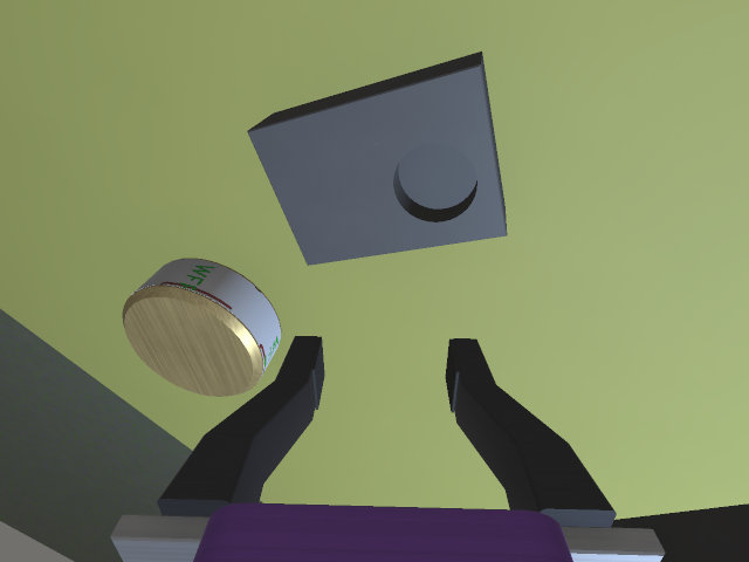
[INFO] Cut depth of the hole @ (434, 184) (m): 0.012 m
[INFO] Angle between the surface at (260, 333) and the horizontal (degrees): 90°
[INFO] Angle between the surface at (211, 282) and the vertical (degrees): 0°
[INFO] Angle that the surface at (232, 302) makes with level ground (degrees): 90°
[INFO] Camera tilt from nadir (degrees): 38°
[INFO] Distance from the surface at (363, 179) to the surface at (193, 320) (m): 0.123 m
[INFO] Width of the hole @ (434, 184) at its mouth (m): 0.032 m
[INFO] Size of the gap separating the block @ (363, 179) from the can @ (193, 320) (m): 0.054 m
